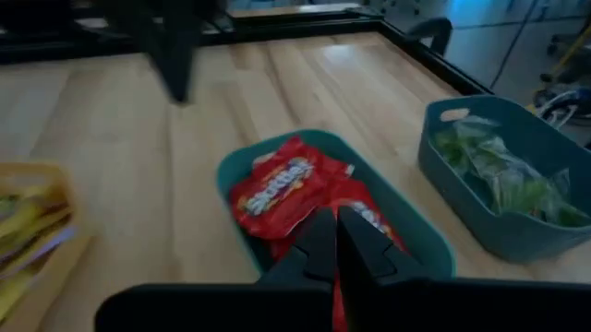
What's the along-axis gap between the gripper tips and the small teal bin at <522, 239>? No need to be exact. 8 centimeters.
sideways and vertical correction to aim the gripper at the small teal bin at <522, 239>? No need to be exact. 15 centimeters to the right, then 6 centimeters down.
